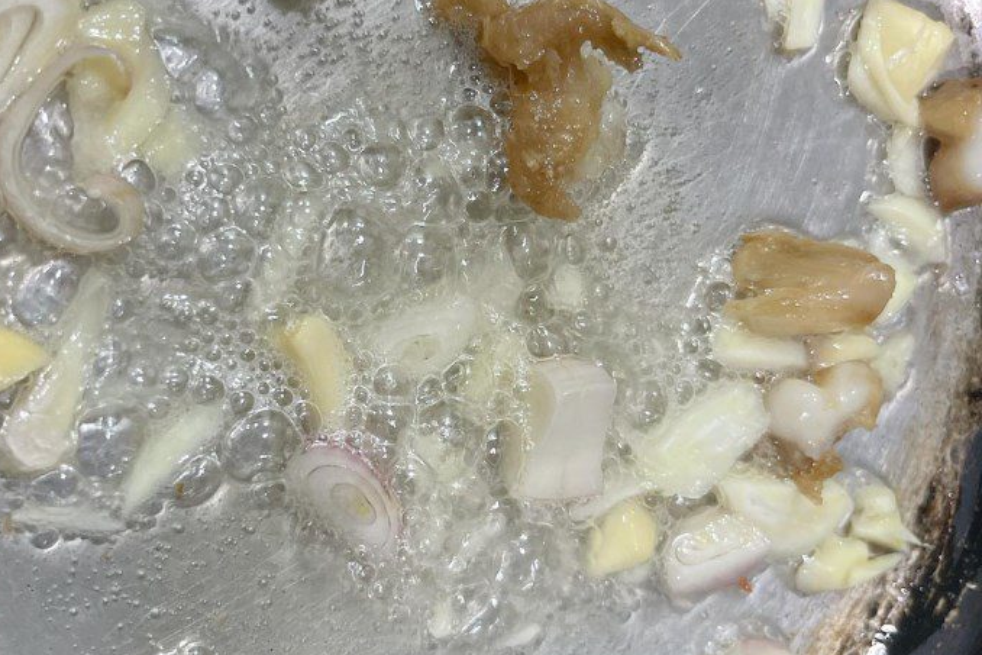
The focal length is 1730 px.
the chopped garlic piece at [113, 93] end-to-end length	1 in
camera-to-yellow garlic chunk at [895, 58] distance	11 in
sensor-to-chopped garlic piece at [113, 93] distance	10 in
